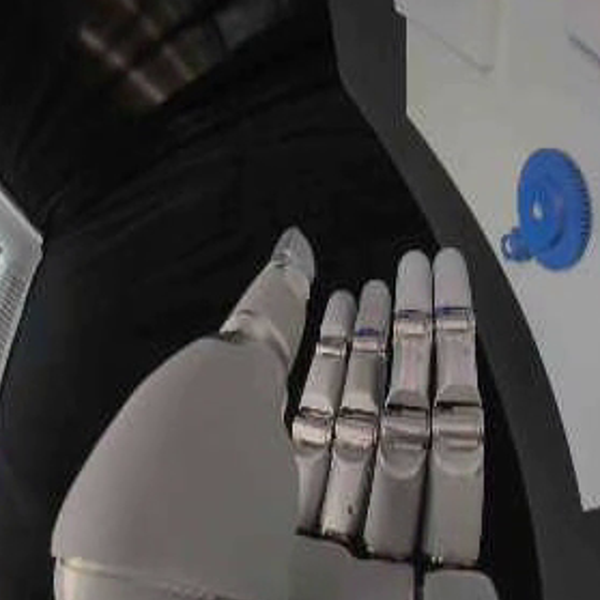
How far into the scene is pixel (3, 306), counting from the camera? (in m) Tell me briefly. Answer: Maybe 1.170 metres.
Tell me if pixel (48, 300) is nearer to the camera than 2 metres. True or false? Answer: True.
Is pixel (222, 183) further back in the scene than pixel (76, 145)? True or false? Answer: False.
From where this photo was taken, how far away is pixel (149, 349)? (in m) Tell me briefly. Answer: It's roughly 0.823 metres from the lens.
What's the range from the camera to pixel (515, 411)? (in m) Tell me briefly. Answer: 0.242 metres.
